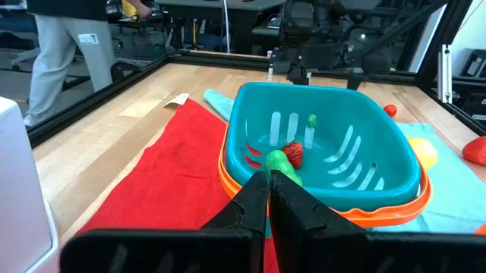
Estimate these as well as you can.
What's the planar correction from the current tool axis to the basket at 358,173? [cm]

The alignment correction needed for the basket at 358,173 in the gripper's frame is 12.3 cm to the right and 8.0 cm down.

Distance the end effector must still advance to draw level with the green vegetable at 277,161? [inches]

6.6 in in the pointing direction.

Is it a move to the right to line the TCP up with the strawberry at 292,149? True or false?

true

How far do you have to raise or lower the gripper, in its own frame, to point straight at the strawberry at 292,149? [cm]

The up/down offset of the strawberry at 292,149 from the tool axis, in the gripper frame, is 6.9 cm down.

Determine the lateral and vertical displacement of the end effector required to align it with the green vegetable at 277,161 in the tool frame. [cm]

Shift 2.7 cm to the right and 6.9 cm down.

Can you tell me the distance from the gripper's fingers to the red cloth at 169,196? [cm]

It's 19.3 cm.

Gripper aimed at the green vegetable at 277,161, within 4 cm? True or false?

false

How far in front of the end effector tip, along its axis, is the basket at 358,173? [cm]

It's 16.1 cm.

